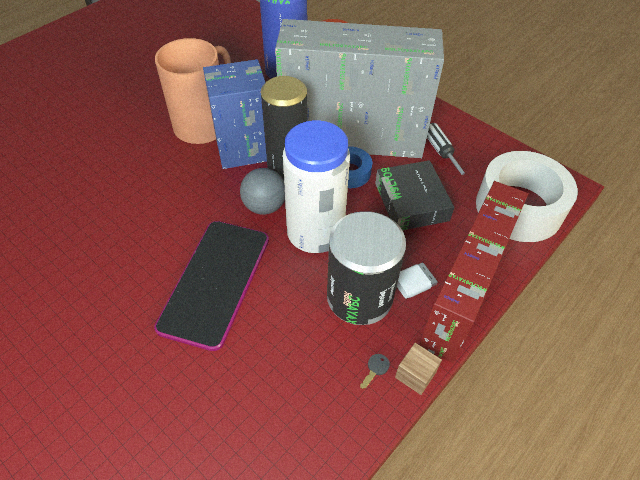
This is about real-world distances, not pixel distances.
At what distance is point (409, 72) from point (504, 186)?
17.4 centimetres

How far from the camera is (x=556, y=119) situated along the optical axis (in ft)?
7.271

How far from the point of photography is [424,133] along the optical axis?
706 millimetres

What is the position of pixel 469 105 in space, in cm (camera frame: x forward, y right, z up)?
(226.2, 62.3, 56.0)

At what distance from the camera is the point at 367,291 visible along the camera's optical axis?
528 millimetres

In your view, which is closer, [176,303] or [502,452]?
[176,303]

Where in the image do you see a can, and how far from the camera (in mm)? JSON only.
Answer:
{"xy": [281, 115], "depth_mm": 617}

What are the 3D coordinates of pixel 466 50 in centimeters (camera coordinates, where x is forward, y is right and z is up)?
(249.6, 67.3, 87.1)

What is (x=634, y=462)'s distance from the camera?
141.0 centimetres

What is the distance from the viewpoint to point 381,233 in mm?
525

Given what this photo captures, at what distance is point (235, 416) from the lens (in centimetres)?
52.7

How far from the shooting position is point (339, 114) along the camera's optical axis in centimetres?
69.5

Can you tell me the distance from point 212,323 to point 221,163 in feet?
0.783

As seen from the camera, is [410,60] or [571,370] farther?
[571,370]

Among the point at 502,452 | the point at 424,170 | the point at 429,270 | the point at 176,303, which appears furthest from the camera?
the point at 502,452

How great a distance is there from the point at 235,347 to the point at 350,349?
4.76 inches

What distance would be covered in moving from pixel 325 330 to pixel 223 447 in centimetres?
15.6

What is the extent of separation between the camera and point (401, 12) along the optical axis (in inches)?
105.57
